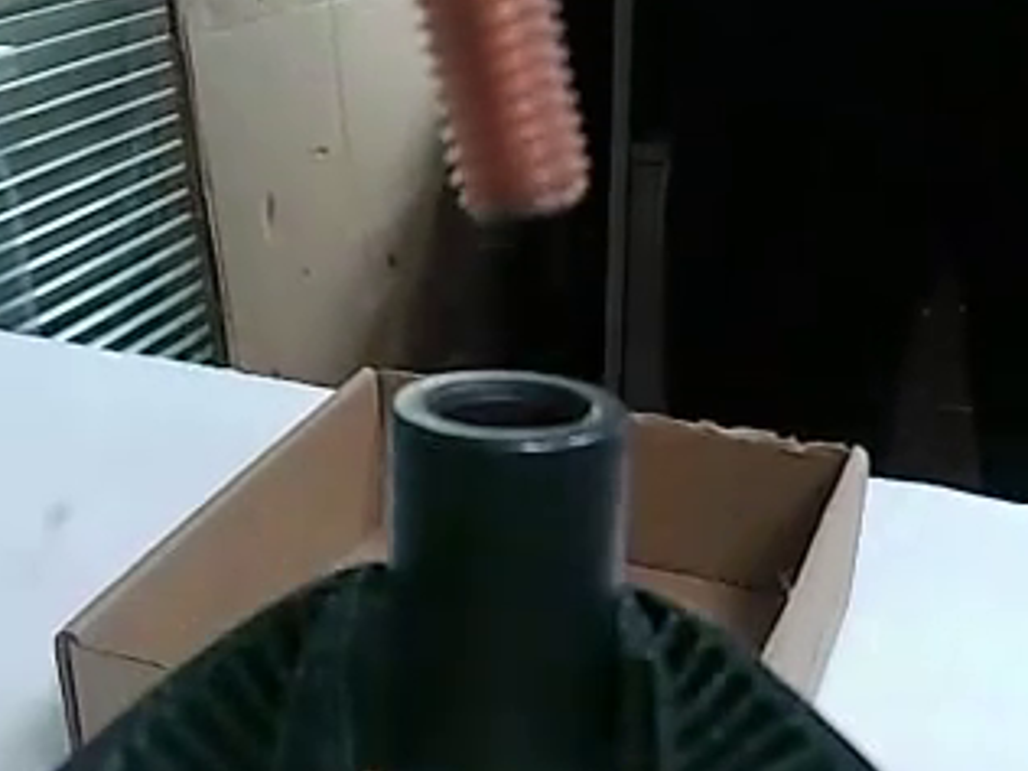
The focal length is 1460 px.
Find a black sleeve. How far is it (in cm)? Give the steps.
Position in the image: (505, 564)
Edge pixels: (397, 614), (615, 622)
Span in pixels = sqrt((615 - 397)^2 + (622 - 614)^2) = 218 px
True span ≈ 2.0 cm
Depth = focal length * true span / span in pixels = 1460 * 2.0 / 218 = 13.4 cm
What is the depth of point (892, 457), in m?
1.234
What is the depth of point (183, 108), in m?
1.186
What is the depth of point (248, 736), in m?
0.112
